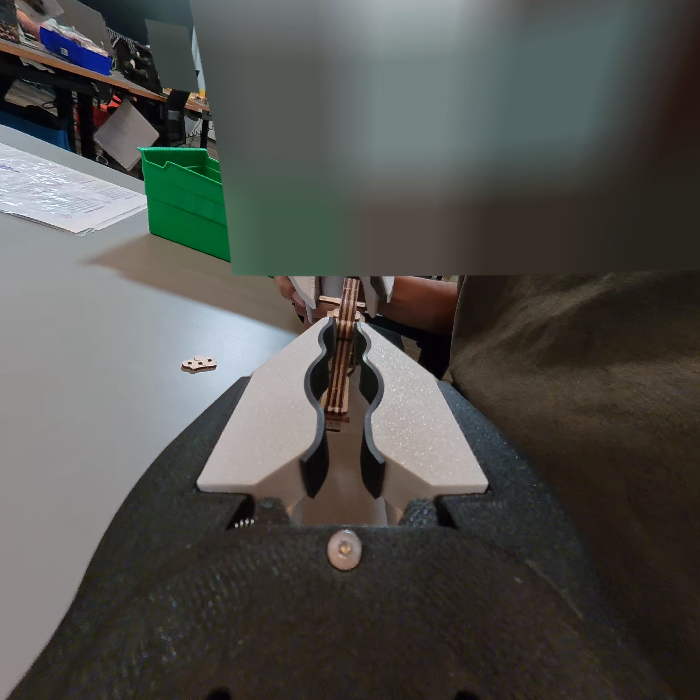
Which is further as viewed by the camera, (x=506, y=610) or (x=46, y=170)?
(x=46, y=170)

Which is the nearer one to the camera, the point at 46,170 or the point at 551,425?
the point at 551,425

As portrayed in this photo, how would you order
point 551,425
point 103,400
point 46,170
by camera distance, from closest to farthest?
point 551,425, point 103,400, point 46,170

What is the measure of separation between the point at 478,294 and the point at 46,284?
399 millimetres

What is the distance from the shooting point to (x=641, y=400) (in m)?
0.13

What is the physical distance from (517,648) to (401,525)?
22 mm

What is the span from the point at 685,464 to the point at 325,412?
14.3 cm

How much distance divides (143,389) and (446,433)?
22.7 cm

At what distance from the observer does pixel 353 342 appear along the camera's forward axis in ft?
0.48

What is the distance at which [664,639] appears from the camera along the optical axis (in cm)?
11.5

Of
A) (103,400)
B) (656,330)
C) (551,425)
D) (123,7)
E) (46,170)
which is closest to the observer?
(656,330)

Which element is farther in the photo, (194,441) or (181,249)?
(181,249)

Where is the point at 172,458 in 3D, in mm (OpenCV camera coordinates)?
(-42, 26, 70)

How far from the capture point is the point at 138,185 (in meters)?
0.54

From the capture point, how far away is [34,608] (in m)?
0.12

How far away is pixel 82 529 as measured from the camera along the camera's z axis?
144 millimetres

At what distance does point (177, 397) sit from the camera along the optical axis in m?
0.22

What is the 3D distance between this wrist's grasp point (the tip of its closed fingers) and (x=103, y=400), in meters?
0.18

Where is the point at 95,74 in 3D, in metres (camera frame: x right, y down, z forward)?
(-1.579, -1.710, 1.821)

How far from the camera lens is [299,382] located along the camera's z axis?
9.3cm

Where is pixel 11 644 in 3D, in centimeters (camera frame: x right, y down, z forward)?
(-12.8, 11.1, 11.1)

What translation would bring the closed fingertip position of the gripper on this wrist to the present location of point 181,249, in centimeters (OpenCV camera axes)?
(-23.7, -12.6, 26.0)

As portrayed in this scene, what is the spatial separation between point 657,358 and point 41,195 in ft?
2.04

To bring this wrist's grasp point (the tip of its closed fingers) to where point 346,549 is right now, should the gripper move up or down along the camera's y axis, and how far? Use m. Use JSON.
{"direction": "down", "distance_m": 0.050}

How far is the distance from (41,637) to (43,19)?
323.6cm

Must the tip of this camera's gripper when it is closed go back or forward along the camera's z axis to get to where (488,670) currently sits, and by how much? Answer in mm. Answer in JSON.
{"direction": "back", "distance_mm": 114}

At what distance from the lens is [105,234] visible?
1.198 ft
